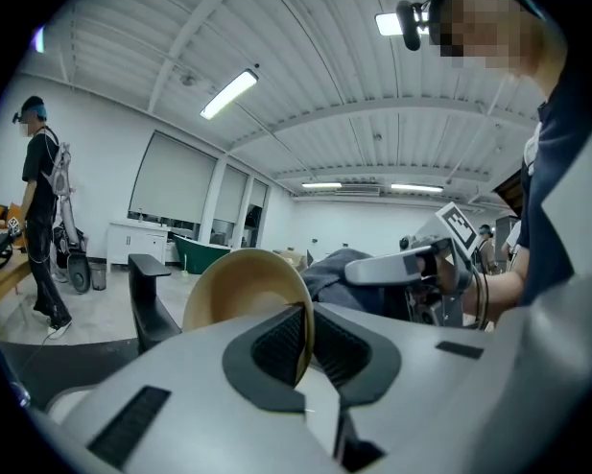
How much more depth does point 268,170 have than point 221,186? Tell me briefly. The front-to-back separation from point 221,186 back to point 268,170 is 0.81 metres.
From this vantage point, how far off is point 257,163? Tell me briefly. Point 257,163 lies at roughly 3.78 metres from the camera.
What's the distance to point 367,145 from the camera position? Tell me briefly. Point 367,145 sits 2.28 metres from the camera.
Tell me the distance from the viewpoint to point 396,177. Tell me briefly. From the viewpoint of this photo, point 396,177 is 3.00 metres away.
